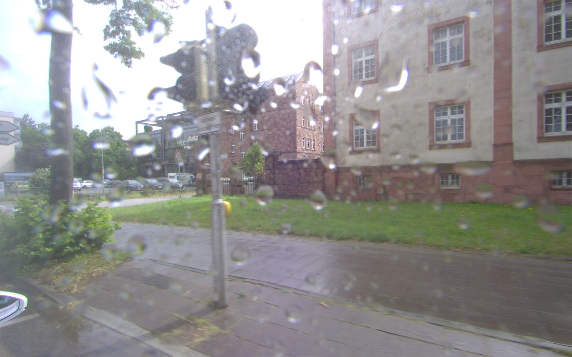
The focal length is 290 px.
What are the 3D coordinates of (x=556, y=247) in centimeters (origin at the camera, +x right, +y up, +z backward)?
(441, -100, -479)

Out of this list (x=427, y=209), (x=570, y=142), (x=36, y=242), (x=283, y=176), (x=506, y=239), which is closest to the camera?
(x=36, y=242)

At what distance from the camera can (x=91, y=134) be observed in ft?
253

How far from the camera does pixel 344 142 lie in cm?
1526

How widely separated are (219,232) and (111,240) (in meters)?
2.43

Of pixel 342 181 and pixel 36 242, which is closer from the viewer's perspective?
pixel 36 242

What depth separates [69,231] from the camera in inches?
205

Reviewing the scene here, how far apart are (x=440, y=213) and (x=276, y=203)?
6684 mm

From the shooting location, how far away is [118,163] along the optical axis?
7177cm

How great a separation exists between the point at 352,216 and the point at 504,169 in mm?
7657

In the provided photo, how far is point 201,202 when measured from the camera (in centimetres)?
1404

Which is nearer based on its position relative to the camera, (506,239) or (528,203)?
(506,239)

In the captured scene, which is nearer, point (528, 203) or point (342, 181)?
point (528, 203)

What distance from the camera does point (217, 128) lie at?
3.27 m

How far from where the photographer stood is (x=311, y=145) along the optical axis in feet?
185

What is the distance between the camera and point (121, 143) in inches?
3028

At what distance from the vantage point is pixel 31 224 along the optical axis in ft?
16.6

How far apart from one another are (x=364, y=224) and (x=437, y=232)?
1807 mm

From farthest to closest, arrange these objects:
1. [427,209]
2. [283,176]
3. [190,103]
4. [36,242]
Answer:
[283,176] > [427,209] > [36,242] > [190,103]

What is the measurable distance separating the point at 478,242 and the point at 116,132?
293ft

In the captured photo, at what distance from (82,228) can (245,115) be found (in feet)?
13.2

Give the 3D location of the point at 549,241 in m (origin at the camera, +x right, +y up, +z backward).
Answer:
(4.65, -0.98, -5.16)

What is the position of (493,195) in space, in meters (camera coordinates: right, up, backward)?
(8.43, -0.44, -11.91)
